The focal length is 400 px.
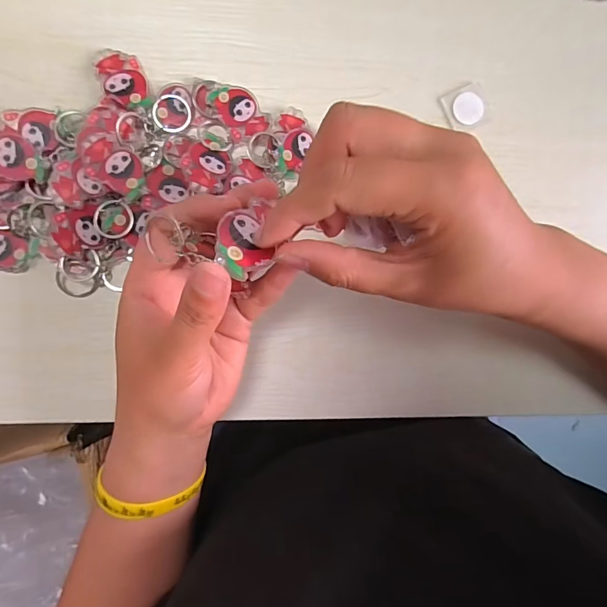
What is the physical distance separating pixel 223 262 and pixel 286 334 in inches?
5.19

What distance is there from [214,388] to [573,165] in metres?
0.310

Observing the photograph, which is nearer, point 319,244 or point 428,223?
point 428,223

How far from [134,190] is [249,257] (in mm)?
124

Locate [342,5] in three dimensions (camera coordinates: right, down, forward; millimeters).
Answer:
(28, -215, 290)

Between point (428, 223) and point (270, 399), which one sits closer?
point (428, 223)

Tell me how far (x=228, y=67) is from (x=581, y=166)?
274 millimetres

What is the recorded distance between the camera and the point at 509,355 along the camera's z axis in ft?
0.962

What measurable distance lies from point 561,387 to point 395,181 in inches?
9.77

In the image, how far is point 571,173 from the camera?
0.309 meters

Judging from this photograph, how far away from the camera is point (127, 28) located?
278 millimetres

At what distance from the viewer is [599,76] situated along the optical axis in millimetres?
304

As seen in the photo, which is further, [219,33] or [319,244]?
[219,33]

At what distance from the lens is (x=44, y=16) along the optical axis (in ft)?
0.893

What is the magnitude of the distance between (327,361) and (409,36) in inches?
9.69

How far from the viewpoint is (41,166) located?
0.257m

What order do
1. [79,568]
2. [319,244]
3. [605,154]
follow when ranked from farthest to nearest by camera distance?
[605,154] → [79,568] → [319,244]

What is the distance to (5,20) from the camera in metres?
0.271

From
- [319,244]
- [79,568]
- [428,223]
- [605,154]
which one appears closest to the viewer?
[428,223]

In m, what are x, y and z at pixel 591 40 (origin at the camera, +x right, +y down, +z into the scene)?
(0.218, -0.199, 0.302)

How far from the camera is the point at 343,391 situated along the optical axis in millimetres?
296

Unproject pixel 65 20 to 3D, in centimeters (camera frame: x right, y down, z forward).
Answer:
(-16.1, -19.1, 27.3)

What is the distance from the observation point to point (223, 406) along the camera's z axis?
0.235 metres
